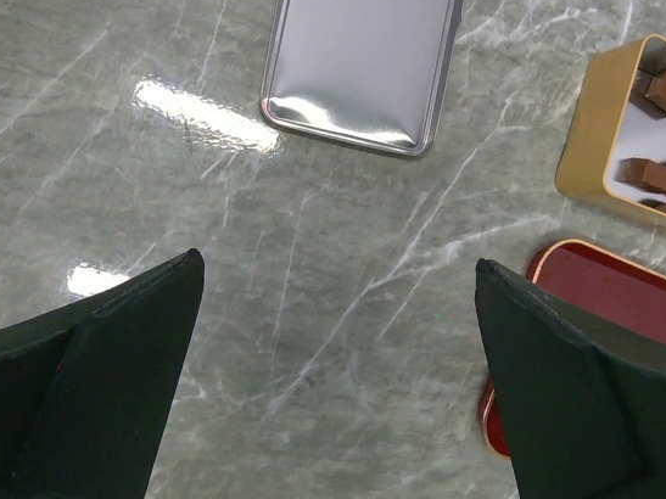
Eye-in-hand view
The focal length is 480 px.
1. Is the red tray seen at (630, 295) more or less of a hazard to an arm working on the left side of the view than to one on the right?
less
2. Which border of the image, left or right, is farther from the red tray seen at (630, 295)?
left
